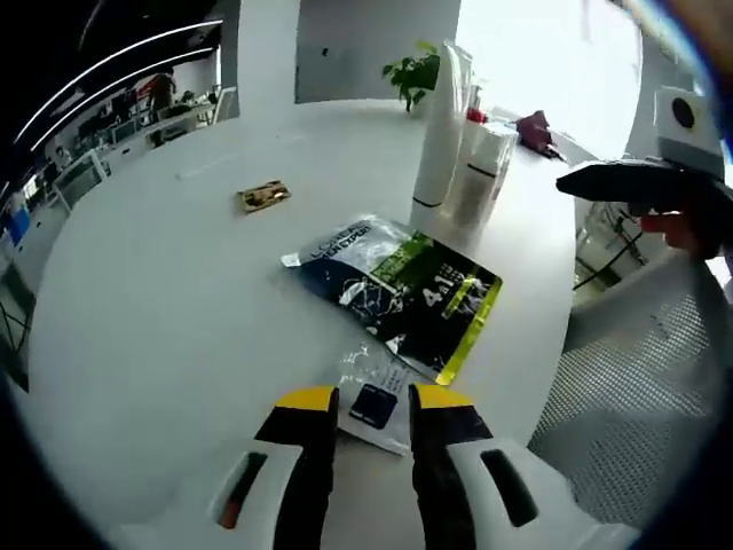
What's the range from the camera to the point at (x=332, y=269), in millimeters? 194 millimeters.
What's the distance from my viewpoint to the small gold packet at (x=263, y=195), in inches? 10.8 inches.
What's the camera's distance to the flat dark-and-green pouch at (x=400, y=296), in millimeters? 181 millimeters.
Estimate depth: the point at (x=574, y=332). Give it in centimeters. 17.6 centimeters.
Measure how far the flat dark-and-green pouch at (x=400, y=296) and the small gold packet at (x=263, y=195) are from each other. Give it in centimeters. 21.6 centimeters.
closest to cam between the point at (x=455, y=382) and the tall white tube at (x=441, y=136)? The point at (x=455, y=382).
